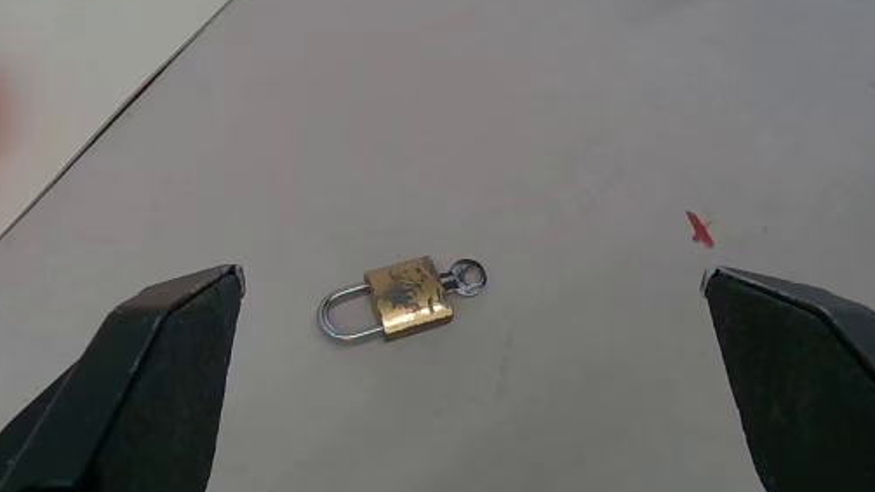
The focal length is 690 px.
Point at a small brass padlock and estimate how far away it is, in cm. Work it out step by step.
Pixel: (409, 289)
Edges: (319, 323), (486, 275)
Apparent size = √((486 − 319)² + (323 − 275)²) = 174 px
Actual size ≈ 5.7 cm
Distance from the camera = focal length × actual size / apparent size = 690 × 5.7 / 174 = 22.6 cm
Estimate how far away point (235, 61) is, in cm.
27.9
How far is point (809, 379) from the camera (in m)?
0.08
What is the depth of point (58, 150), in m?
0.25
